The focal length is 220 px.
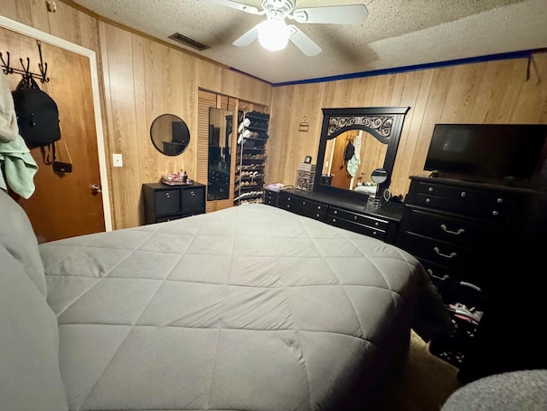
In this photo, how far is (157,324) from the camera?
75cm

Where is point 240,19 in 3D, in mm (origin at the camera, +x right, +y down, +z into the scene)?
(-298, -1654, 1975)

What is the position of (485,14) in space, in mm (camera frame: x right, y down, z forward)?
(1561, -1400, 1636)

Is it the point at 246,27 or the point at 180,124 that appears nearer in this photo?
the point at 246,27

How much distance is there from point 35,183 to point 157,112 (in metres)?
1.41

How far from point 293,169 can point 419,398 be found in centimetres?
322

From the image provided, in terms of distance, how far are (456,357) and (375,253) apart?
1.00 m

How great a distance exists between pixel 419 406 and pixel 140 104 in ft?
11.9

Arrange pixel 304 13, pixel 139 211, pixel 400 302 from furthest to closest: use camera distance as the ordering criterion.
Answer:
pixel 139 211 > pixel 304 13 > pixel 400 302

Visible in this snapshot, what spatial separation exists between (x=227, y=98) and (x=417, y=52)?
2.46 meters

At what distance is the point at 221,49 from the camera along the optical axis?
2626 mm

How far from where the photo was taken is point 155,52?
101 inches

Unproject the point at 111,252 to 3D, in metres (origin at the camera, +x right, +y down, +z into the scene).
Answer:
(-0.88, 0.26, 1.18)

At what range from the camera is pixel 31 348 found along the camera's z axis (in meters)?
0.43

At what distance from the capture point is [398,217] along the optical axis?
251cm

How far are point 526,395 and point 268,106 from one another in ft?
14.0

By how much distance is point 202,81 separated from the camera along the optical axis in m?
3.02

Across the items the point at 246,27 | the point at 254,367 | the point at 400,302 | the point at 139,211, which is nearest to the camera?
the point at 254,367

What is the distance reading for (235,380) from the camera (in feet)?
1.97

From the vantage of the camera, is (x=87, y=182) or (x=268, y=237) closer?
(x=268, y=237)

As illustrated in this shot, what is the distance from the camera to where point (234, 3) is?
4.59ft

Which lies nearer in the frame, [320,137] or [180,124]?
[180,124]

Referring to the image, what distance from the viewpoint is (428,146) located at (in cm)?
259
